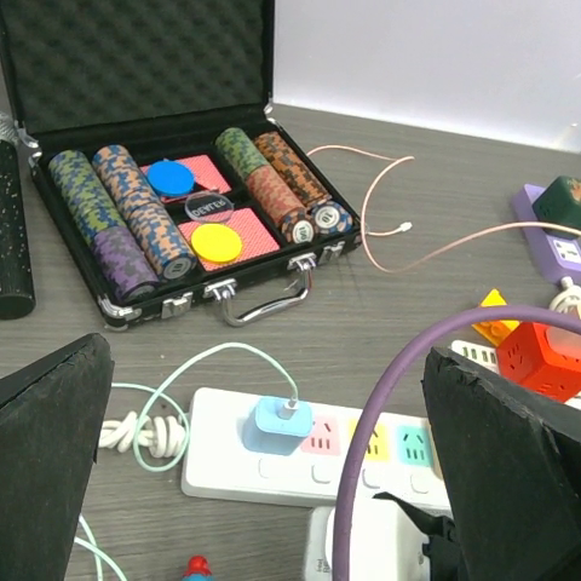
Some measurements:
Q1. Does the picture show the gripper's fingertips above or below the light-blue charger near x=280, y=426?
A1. above

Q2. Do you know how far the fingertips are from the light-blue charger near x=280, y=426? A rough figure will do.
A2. approx 23 cm

